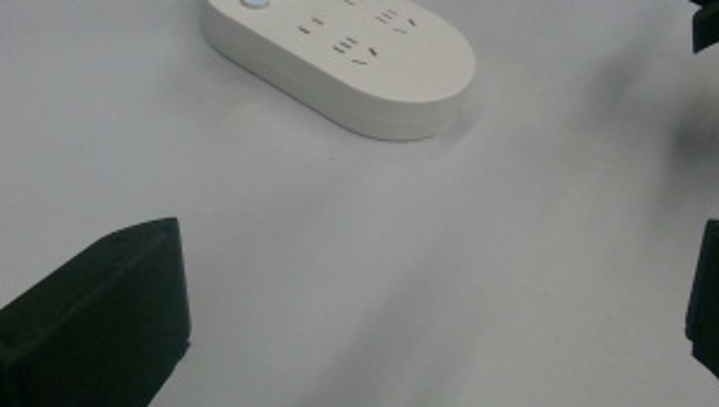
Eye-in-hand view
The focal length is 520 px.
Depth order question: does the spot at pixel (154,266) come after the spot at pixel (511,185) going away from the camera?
No.

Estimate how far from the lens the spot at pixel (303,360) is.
Close to 0.209 m.

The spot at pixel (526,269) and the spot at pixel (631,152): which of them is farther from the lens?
Probably the spot at pixel (631,152).

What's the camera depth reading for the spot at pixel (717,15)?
I'd estimate 0.283 m.

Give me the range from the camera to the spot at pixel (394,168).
The camera is 0.281 m from the spot at pixel (394,168).

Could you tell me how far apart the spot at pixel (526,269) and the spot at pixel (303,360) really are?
Looks like 0.117 m.

